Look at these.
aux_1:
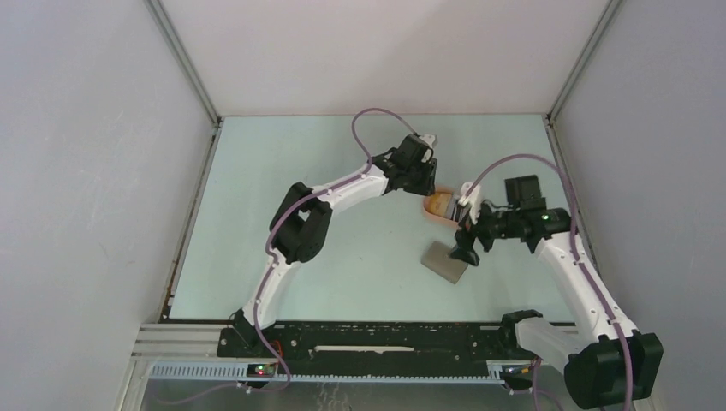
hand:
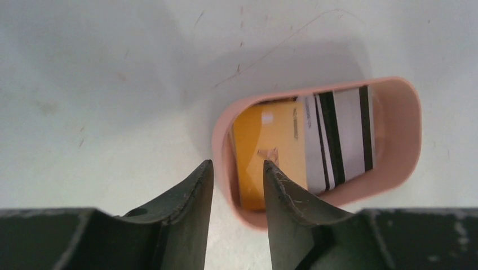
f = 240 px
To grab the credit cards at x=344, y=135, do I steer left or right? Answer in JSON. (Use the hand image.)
{"estimate": "right"}
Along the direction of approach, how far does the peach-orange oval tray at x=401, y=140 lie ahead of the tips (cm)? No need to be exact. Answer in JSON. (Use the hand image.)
{"estimate_cm": 6}
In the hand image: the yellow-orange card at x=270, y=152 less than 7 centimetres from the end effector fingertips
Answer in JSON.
{"estimate": true}
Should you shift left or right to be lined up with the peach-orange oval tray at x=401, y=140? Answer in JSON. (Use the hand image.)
{"estimate": "right"}
